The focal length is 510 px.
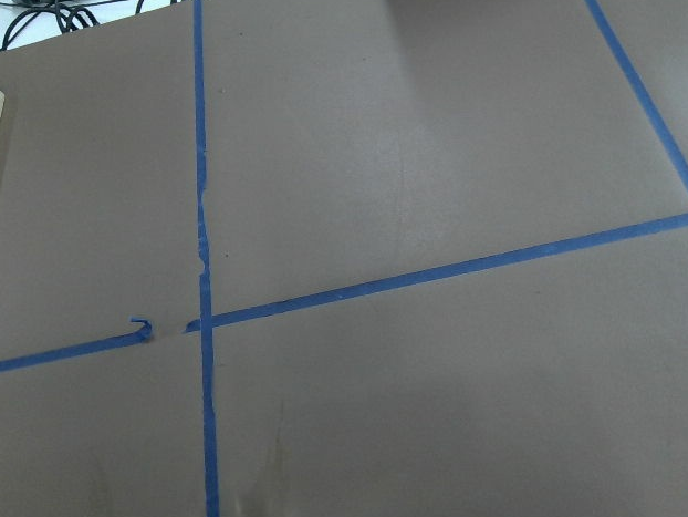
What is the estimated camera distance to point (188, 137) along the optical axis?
50.8cm

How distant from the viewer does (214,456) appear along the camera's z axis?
37.6 centimetres

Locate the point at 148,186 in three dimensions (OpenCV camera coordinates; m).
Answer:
(-0.187, -0.069, 0.491)

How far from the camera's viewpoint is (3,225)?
1.647 feet

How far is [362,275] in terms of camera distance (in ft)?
1.363

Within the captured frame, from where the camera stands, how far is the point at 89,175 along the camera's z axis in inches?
20.07

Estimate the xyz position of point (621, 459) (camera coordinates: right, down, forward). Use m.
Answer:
(0.180, 0.131, 0.331)

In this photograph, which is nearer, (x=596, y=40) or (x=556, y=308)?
(x=556, y=308)

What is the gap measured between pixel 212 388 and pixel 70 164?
0.291 meters

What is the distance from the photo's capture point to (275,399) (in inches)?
15.19

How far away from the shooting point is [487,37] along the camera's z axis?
497 millimetres

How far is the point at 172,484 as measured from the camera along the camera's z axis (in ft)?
1.223

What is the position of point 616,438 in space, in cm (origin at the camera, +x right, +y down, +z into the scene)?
(18.0, 11.9, 33.6)

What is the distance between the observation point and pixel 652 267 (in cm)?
37.8

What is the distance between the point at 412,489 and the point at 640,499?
0.470 ft

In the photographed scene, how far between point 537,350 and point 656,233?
0.436 feet

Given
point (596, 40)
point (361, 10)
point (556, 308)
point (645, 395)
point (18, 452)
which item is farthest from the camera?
point (361, 10)

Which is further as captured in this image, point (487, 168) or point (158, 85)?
point (158, 85)

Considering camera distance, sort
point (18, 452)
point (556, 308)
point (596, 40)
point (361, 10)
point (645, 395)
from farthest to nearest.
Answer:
point (361, 10) > point (596, 40) > point (18, 452) > point (556, 308) > point (645, 395)

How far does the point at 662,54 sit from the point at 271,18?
0.387 m

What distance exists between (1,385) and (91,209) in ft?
0.563

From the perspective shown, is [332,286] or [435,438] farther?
[332,286]

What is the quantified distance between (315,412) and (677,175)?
0.339m
